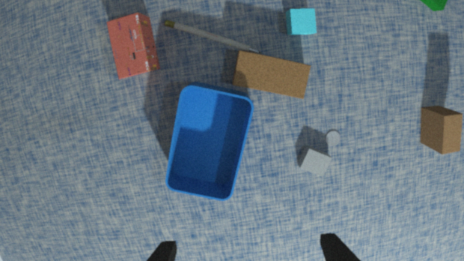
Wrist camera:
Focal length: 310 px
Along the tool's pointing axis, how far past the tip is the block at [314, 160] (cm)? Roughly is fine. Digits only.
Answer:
31
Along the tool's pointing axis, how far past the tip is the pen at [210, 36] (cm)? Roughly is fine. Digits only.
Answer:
33
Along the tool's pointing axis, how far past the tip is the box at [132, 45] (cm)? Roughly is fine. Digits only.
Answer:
27
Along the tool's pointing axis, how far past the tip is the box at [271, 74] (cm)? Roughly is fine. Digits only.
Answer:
30
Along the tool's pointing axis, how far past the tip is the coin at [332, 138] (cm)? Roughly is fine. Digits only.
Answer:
33
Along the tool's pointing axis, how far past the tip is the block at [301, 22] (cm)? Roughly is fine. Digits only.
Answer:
31
